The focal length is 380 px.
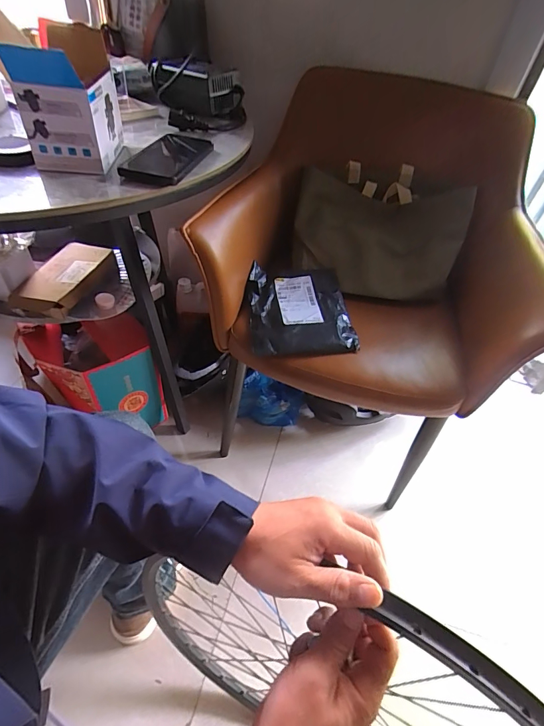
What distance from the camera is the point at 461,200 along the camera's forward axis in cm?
73.4

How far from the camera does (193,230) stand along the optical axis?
1.947 ft

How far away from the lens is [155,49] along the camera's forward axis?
2.520 ft

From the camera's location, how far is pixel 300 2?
2.516ft

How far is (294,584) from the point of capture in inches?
11.80

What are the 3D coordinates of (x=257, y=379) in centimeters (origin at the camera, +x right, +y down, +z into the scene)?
(-4.1, 4.6, 104.1)

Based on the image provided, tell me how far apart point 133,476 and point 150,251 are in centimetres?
66.5

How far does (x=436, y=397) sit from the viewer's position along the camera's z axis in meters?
0.63

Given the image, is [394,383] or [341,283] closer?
[394,383]

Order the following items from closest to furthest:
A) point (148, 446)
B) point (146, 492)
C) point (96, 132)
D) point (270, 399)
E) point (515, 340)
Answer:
point (146, 492), point (148, 446), point (96, 132), point (515, 340), point (270, 399)

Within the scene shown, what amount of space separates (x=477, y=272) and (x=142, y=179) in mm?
617

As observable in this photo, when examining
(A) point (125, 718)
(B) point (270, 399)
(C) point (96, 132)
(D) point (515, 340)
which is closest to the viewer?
(C) point (96, 132)

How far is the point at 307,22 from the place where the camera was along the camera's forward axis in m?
0.81

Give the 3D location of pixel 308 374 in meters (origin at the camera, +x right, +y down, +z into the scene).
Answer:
(0.064, 0.020, 0.656)

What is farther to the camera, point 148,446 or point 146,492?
point 148,446

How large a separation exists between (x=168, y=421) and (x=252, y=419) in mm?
228

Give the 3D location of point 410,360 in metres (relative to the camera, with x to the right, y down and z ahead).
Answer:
(0.254, -0.005, 0.695)

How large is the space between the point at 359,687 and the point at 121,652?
1.946 ft

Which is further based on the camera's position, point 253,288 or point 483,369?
point 253,288

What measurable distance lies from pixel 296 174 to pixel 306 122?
9.4 cm

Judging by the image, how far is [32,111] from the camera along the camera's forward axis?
42.1 cm

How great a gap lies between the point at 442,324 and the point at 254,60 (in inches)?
26.52

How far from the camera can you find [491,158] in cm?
71.5
